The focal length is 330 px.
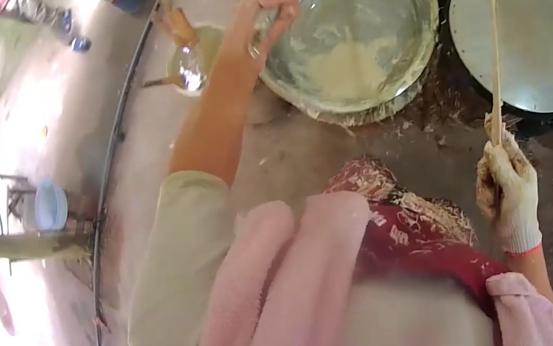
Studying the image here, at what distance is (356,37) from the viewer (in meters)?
0.887

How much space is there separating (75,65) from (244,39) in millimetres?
2284

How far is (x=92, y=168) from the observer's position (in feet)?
6.297

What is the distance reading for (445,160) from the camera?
1.305 m

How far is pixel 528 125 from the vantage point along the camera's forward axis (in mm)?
860

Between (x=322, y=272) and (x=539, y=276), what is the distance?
32.1cm

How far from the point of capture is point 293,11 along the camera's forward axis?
14.58 inches

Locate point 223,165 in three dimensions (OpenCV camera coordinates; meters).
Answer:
(-0.070, -0.009, 0.426)

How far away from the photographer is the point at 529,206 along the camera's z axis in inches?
12.18

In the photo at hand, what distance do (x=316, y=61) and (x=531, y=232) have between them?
752 millimetres

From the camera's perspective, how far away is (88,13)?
6.875 feet

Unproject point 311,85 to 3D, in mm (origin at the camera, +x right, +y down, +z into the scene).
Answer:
(97, -252, 916)

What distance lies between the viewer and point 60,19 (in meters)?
2.089

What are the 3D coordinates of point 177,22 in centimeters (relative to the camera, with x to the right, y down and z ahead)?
(-36.2, -49.3, 100.5)

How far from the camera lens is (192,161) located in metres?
0.415
